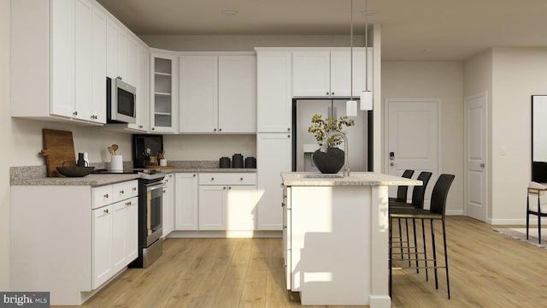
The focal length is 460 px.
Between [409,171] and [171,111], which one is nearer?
[409,171]

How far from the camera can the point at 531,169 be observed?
7.25 metres

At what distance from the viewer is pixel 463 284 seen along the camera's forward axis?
386cm

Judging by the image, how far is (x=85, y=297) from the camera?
11.2 feet

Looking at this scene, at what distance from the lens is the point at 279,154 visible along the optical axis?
5.98 metres

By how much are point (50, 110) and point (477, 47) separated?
6.35 metres

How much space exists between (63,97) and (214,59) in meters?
2.94

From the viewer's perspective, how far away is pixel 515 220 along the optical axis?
23.6 ft

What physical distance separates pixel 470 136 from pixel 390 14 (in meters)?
3.43

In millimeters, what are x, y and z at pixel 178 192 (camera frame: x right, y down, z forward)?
(-1240, 495, 5957)

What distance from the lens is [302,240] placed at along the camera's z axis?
11.0 ft

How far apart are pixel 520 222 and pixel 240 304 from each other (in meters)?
5.65

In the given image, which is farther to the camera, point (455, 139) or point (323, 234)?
point (455, 139)

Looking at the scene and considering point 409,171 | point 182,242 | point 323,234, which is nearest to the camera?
point 323,234

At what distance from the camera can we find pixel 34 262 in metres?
3.30

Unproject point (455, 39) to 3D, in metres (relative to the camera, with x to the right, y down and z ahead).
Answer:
(2.70, -1.69, 6.77)

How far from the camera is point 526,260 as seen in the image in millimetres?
4738

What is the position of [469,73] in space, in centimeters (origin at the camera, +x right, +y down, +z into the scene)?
(344, -142, 803)

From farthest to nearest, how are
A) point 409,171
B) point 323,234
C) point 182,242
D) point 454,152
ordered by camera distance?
1. point 454,152
2. point 182,242
3. point 409,171
4. point 323,234

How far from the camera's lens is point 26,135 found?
3604mm

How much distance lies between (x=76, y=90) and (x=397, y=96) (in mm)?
5981

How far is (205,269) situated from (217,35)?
11.5ft
